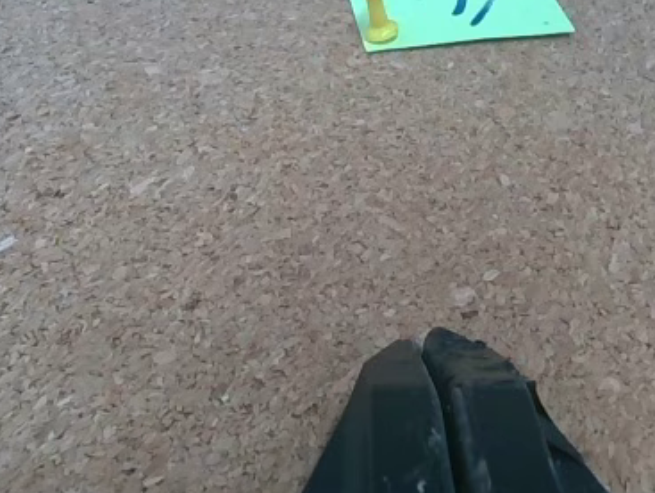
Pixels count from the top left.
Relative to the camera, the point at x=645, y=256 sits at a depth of 0.120 meters.
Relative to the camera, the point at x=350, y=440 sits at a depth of 0.076 meters.
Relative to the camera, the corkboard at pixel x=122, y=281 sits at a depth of 0.115 meters.
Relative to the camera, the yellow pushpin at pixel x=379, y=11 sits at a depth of 0.159 meters.
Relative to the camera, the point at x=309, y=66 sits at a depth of 0.156 meters.
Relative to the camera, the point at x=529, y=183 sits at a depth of 0.132 meters.
